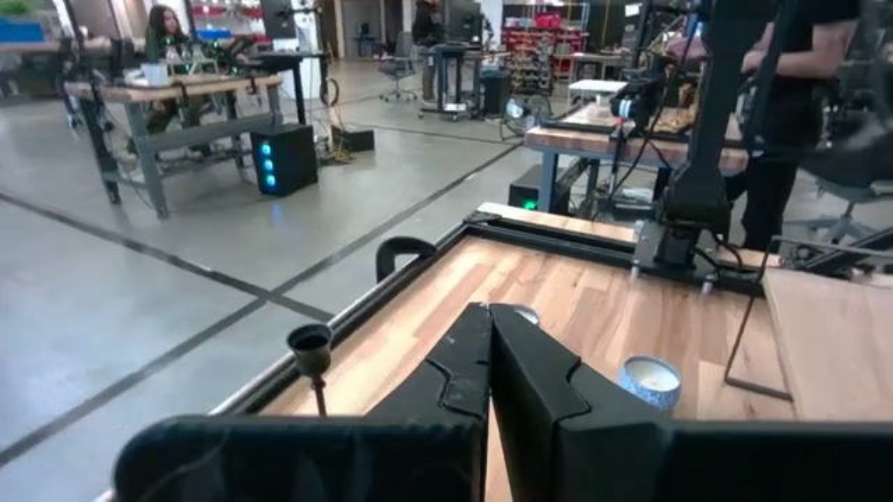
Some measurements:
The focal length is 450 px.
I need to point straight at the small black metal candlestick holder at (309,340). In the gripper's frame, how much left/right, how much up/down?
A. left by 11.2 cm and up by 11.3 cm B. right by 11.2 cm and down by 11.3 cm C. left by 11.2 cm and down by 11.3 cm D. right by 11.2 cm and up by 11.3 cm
C. left by 11.2 cm and down by 11.3 cm
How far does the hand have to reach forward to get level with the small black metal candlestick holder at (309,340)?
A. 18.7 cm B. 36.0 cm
A. 18.7 cm
